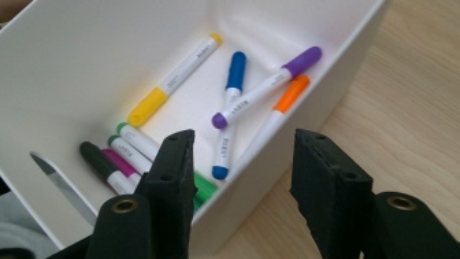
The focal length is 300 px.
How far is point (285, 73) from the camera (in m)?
0.289
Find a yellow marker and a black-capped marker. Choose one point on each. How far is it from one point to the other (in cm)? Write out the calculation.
Yellow marker: at (159, 93), depth ≈ 30.9 cm
Black-capped marker: at (95, 156), depth ≈ 27.3 cm
Offset across the image ≈ 8.1 cm
Depth offset = 30.9 − 27.3 = 3.6 cm
Straight-line distance = √(offset across the image² + depth offset²) = √(8.1² + 3.6²) = 8.9 cm
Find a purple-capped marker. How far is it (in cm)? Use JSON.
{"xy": [292, 69], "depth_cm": 29.1}
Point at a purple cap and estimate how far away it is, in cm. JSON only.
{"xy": [308, 58], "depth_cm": 29.5}
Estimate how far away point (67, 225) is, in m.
0.155
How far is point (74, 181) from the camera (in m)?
0.231
